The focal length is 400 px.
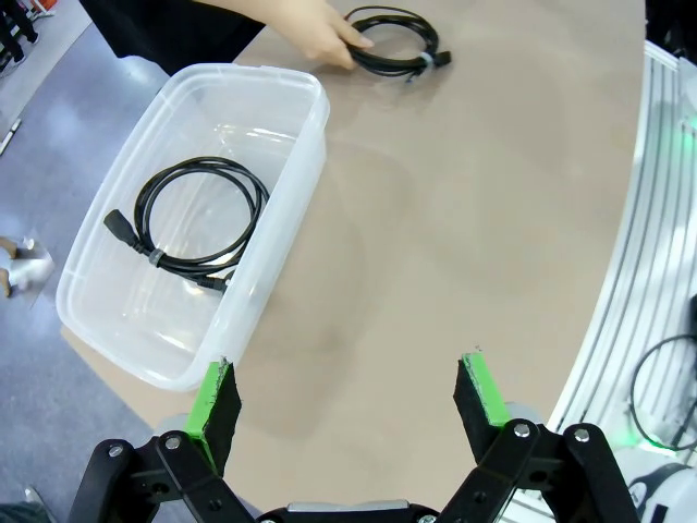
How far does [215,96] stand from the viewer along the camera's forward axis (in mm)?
430

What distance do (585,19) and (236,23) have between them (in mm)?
655

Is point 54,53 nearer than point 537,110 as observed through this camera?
No

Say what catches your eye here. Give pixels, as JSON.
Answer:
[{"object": "clear plastic bin", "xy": [284, 251]}]

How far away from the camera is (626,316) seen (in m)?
0.49

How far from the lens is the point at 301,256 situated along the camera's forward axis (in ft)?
1.44

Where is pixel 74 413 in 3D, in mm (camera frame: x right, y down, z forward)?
(-1206, 641, 1374)

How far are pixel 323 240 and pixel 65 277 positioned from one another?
0.29m

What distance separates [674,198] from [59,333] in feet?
7.27

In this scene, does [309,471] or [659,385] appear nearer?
[309,471]

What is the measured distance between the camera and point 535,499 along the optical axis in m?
0.44

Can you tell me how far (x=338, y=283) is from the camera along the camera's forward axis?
1.386 feet

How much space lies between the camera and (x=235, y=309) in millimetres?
329

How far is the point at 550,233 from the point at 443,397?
215 millimetres

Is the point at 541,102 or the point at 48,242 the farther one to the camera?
the point at 48,242

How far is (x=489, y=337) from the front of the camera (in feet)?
1.26

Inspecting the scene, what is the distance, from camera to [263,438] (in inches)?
15.15

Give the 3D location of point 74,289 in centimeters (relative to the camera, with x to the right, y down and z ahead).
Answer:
(-29.3, 2.2, 35.5)
